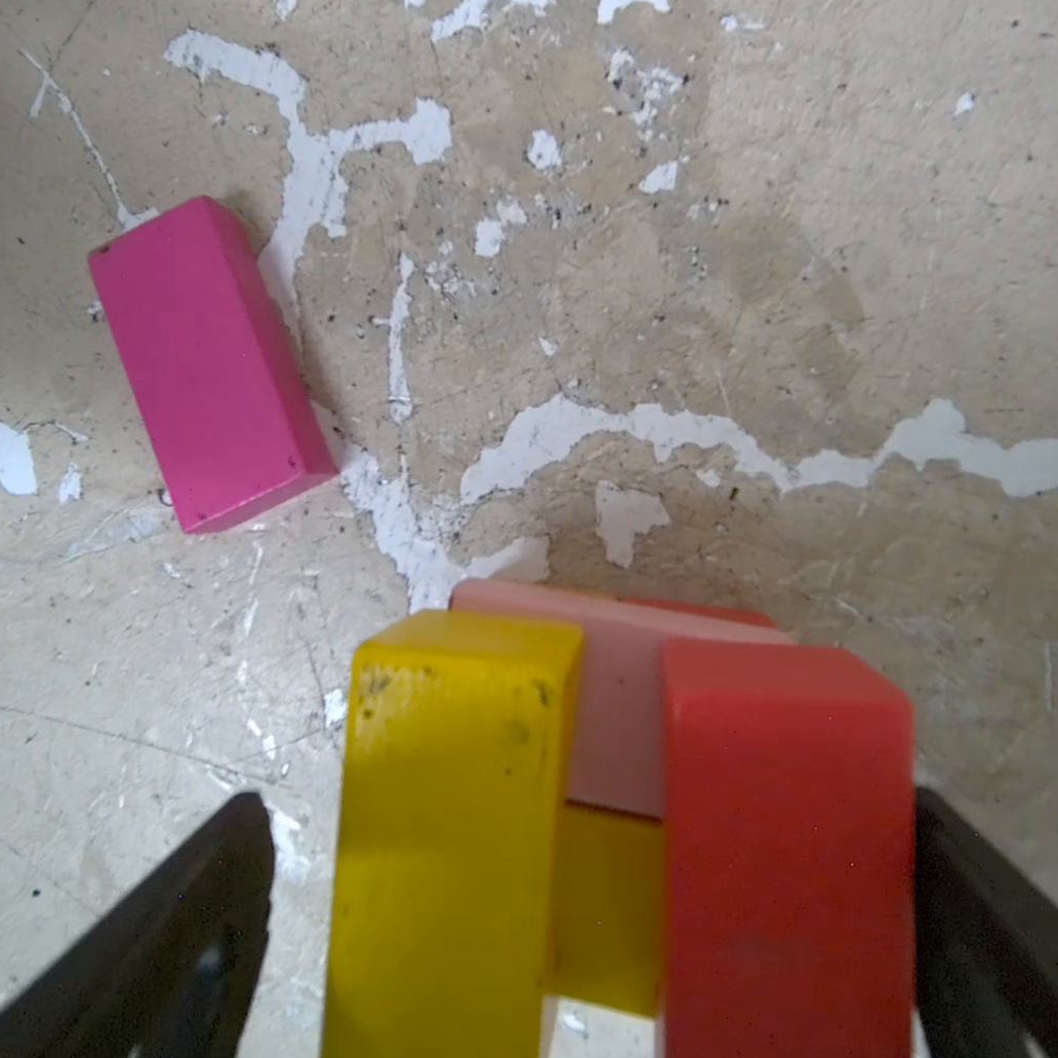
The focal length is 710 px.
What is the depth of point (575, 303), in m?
0.153
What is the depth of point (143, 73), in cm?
16.6
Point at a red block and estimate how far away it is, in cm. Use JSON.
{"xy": [784, 852], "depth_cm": 8.3}
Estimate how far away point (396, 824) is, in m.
0.090
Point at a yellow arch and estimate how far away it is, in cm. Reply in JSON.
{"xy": [454, 841], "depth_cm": 8.9}
